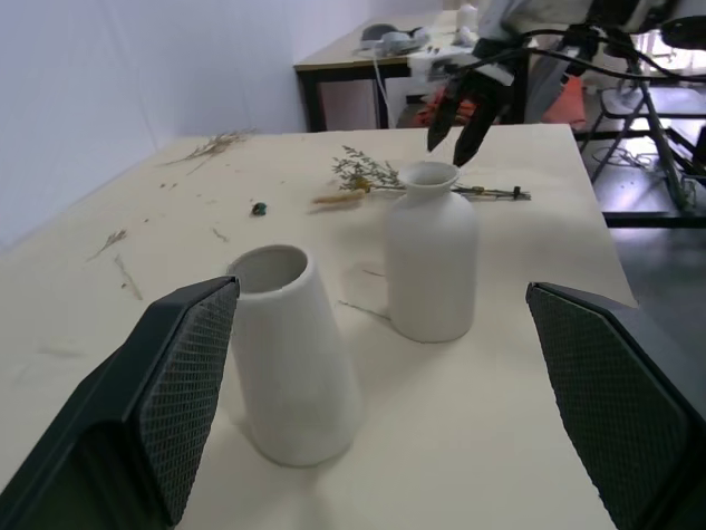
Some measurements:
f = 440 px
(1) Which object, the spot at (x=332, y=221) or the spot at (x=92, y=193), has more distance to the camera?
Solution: That would be the spot at (x=92, y=193).
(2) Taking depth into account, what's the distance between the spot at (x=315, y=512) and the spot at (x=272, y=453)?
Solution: Estimated: 0.041 m.
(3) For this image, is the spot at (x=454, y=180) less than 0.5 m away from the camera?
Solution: yes
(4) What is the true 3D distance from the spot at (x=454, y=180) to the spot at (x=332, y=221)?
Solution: Best guess: 0.251 m.
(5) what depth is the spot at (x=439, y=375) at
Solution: It's 0.313 m away.
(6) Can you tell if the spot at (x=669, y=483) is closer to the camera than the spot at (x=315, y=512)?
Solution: yes
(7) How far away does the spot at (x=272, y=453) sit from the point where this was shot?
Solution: Its depth is about 0.260 m.
